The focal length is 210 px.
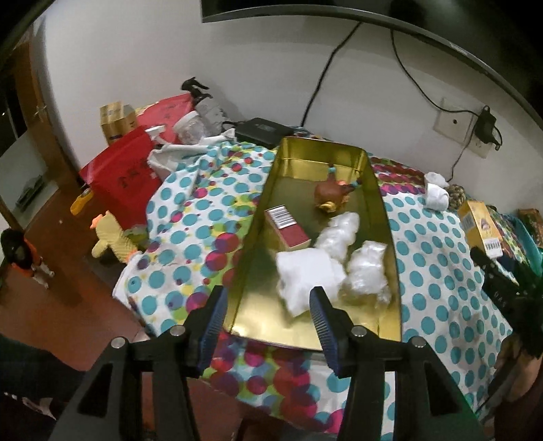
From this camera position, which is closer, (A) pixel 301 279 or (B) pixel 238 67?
(A) pixel 301 279

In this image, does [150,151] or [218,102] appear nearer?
[150,151]

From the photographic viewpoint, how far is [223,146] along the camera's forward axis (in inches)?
17.07

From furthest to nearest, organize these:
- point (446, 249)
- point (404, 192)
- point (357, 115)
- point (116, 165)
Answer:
point (357, 115) > point (404, 192) > point (116, 165) > point (446, 249)

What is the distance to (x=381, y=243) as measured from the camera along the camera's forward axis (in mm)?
212

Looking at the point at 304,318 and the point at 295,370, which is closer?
the point at 295,370

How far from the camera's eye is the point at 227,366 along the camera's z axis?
0.534ft

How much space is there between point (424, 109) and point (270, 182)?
384 mm

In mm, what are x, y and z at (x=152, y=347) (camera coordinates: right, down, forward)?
(-47, 49, 62)

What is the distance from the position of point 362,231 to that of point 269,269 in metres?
0.142

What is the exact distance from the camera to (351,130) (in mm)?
435

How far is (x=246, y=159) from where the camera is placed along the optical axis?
15.61 inches

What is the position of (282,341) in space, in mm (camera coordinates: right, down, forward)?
(11, 118, 180)

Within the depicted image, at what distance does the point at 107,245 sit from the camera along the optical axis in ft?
1.256

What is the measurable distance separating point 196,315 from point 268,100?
1.671ft

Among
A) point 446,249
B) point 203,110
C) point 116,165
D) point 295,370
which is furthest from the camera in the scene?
point 203,110

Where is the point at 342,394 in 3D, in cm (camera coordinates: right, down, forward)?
(7.0, 16.5, 14.1)

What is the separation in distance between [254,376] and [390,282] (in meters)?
0.162

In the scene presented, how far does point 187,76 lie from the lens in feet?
1.517

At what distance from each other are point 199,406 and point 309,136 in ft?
2.984

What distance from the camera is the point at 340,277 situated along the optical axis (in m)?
0.178

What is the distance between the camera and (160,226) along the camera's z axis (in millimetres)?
326

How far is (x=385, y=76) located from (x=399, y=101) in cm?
6.0
